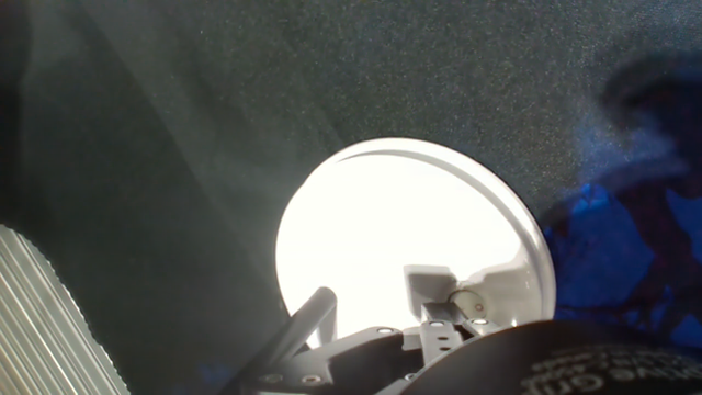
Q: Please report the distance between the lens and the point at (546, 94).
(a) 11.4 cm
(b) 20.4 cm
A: (b) 20.4 cm
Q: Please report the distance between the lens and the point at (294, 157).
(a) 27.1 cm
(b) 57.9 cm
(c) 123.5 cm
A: (a) 27.1 cm
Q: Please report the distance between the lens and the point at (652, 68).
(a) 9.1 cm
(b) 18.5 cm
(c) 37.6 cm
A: (b) 18.5 cm
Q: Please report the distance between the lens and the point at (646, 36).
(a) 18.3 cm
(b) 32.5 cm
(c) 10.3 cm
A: (a) 18.3 cm
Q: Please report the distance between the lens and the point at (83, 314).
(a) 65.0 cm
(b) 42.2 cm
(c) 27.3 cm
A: (b) 42.2 cm
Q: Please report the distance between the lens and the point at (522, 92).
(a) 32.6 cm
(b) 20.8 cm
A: (b) 20.8 cm
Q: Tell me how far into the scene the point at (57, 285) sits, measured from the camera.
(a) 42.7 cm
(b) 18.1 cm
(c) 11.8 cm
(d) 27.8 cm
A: (a) 42.7 cm
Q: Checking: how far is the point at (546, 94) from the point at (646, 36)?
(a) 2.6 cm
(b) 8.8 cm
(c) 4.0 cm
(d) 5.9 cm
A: (c) 4.0 cm
